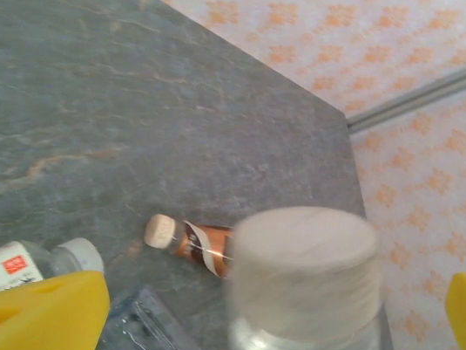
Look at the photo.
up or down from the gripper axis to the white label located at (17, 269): down
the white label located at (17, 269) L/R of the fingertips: left
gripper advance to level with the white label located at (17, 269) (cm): 9.8
